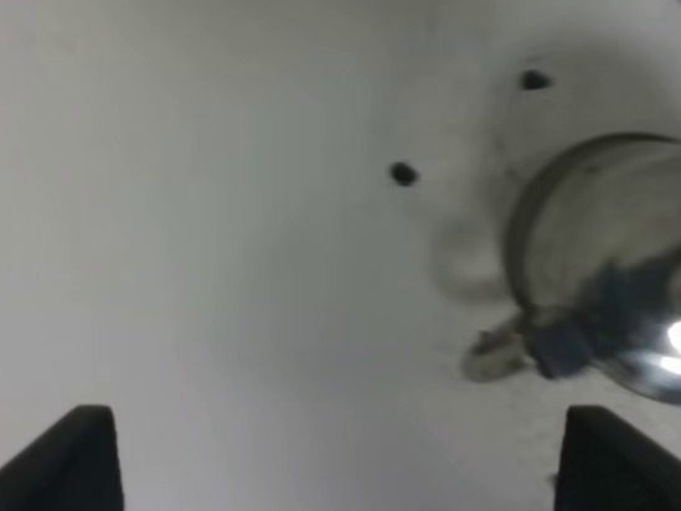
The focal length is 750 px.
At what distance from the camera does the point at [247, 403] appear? 0.357 m
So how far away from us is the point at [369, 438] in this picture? 0.344 m
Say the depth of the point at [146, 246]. 0.365 m
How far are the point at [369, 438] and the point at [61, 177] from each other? 0.194 m
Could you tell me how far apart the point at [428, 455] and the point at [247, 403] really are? 0.087 m
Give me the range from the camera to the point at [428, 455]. 0.339 m
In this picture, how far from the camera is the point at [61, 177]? 0.368 m
